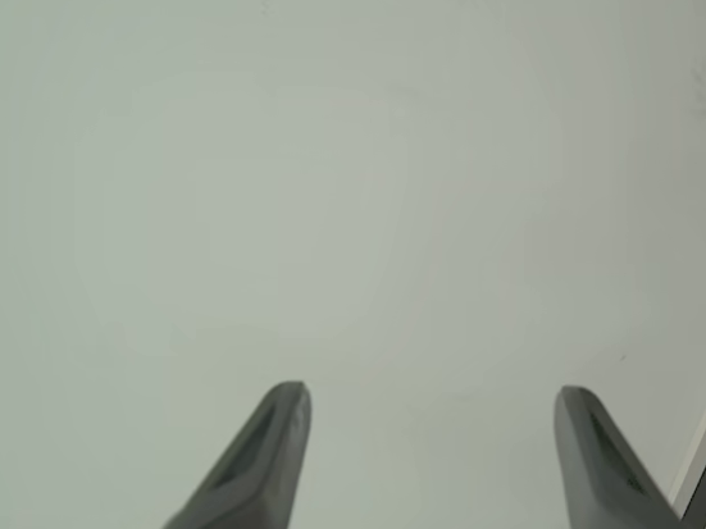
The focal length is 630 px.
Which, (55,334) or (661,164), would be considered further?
(55,334)

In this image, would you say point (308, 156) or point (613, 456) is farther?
point (308, 156)

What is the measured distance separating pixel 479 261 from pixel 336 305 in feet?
0.523

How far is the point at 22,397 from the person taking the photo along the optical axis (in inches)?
29.29

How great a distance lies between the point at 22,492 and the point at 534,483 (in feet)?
2.103

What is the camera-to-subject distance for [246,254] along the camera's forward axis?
667 millimetres

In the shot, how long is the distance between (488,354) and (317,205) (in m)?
0.247

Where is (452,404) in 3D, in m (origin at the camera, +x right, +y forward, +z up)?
(0.115, 0.717, -0.163)

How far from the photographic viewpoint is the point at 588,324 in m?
0.670

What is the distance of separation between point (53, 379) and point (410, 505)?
0.444 m

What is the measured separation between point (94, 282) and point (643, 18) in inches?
23.13

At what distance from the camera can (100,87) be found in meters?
0.618

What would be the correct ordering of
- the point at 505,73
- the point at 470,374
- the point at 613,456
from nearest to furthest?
the point at 613,456 < the point at 505,73 < the point at 470,374

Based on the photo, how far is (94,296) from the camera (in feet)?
2.278

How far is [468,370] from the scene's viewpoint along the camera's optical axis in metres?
0.700

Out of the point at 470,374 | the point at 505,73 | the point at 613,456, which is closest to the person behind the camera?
the point at 613,456

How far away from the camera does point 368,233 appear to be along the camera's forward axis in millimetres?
649

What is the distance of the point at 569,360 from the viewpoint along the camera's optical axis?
2.254ft

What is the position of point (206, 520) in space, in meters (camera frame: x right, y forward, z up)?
(-0.018, 0.077, -0.032)

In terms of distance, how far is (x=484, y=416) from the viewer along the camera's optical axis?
721mm

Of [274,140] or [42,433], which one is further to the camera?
[42,433]

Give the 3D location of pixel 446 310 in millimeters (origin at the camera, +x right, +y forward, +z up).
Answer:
(100, 674, -49)

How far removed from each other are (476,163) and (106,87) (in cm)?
33.9
